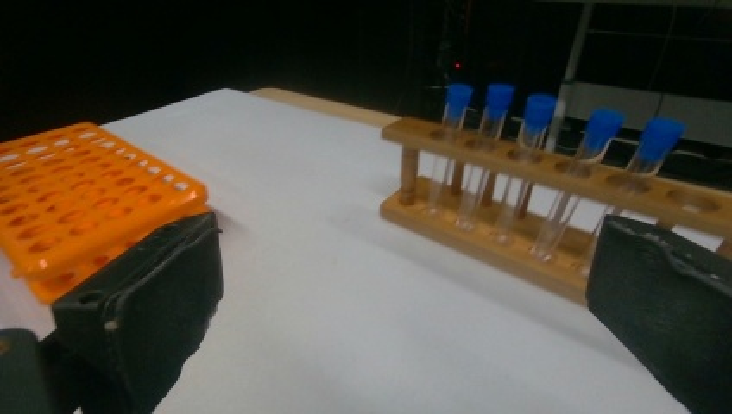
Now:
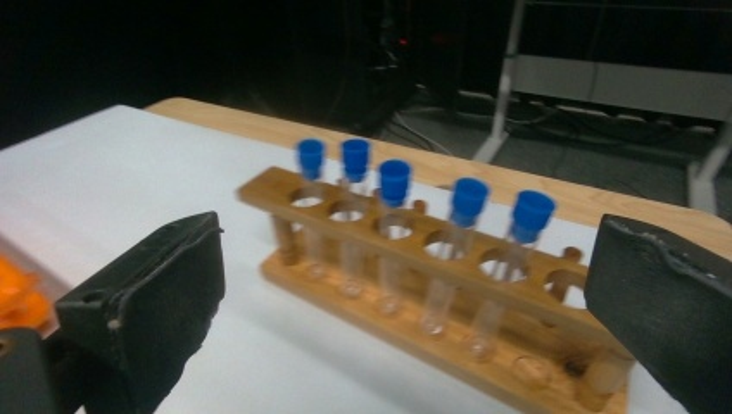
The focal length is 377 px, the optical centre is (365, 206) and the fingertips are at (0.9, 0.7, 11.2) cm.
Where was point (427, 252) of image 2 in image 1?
[559, 173]
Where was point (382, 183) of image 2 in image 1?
[527, 114]
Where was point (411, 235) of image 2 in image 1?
[542, 163]
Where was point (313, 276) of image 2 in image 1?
[429, 214]
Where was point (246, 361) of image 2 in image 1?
[376, 272]
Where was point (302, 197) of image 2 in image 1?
[440, 136]
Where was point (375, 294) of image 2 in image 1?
[488, 229]
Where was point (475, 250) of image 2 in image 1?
[600, 175]
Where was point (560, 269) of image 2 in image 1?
[678, 190]
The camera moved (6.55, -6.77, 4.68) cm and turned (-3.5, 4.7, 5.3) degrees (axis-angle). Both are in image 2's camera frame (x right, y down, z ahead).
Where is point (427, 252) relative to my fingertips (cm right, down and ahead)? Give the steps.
Match in image 1: (559, 173)
Lens distortion: small
Without the rotation = (559, 173) rotated by (3.5, -4.7, -5.3) degrees = (518, 135)
Shift in y = 135 - 252 = -117 px
Pixels from centre = 135 - 206 = -71 px
Depth = (focal length * move down - pixels from centre * move ahead) / shift = (377 * (-6.77) - (-71) * 4.68) / (-117) = (-2552.29 - (-332.28)) / (-117) = -2220.01 / (-117) = 19.0 cm
Right of the camera = (x - centre x) * depth / focal length = (427 - 365) * 19.0 / 377 = 3.1 cm
Down from the camera = (y - centre y) * depth / focal length = (252 - 206) * 19.0 / 377 = 2.3 cm
Offset = (right, down, depth) - fingertips = (3.1, 2.3, 19.0) - (0.9, 0.7, 11.2) = (2.2, 1.6, 7.8) cm
Is that point where the fingertips would close? no
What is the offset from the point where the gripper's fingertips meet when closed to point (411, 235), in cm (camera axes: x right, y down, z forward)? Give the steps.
Match in image 1: (542, 163)
Lens distortion: small
Without the rotation = (542, 163) rotated by (3.5, -4.7, -5.3) degrees = (502, 127)
Shift in y = 127 - 235 = -108 px
Pixels from centre = 127 - 206 = -79 px
Depth = (focal length * move down - pixels from centre * move ahead) / shift = (377 * (-6.77) - (-79) * 4.68) / (-108) = (-2552.29 - (-369.72)) / (-108) = -2182.57 / (-108) = 20.2 cm
Right of the camera = (x - centre x) * depth / focal length = (411 - 365) * 20.2 / 377 = 2.5 cm
Down from the camera = (y - centre y) * depth / focal length = (235 - 206) * 20.2 / 377 = 1.6 cm
Offset = (right, down, depth) - fingertips = (2.5, 1.6, 20.2) - (0.9, 0.7, 11.2) = (1.6, 0.9, 9.0) cm
Is that point where the fingertips would close? no
